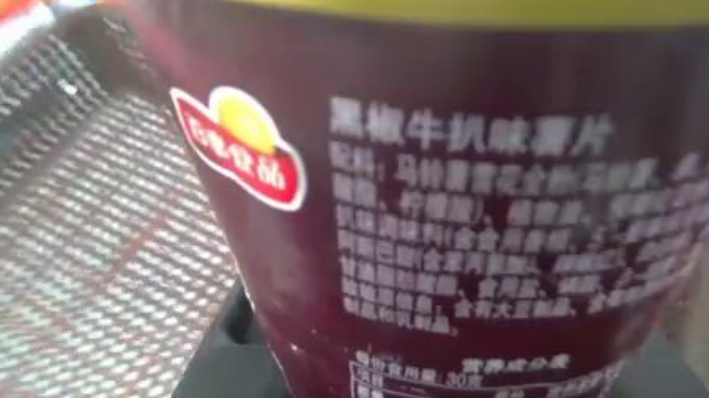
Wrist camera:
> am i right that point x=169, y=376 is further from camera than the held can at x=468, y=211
yes
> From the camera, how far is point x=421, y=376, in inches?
2.3 inches
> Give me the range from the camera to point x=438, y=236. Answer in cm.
4.5 centimetres
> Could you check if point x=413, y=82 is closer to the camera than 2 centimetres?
no
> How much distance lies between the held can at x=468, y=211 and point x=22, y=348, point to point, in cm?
42.5 centimetres
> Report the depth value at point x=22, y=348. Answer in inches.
14.6 inches
